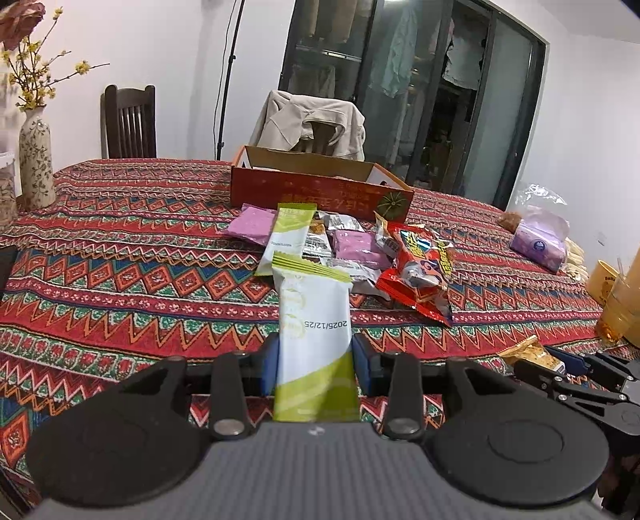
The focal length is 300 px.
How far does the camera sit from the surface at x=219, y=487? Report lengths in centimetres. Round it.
4 centimetres
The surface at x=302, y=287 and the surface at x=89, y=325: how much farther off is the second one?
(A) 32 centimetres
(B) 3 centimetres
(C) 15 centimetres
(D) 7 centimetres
B
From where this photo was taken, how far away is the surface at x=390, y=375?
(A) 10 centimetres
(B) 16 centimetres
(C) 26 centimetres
A
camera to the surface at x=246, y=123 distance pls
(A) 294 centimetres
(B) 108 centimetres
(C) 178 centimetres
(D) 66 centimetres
C
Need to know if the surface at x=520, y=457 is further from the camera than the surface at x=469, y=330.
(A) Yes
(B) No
B
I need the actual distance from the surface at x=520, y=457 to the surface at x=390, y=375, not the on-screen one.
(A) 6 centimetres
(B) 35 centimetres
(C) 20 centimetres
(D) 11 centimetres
A
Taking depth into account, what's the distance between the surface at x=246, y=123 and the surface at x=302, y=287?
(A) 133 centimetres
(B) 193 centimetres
B
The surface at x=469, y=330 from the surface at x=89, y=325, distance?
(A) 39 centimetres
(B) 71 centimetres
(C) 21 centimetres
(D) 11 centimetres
A
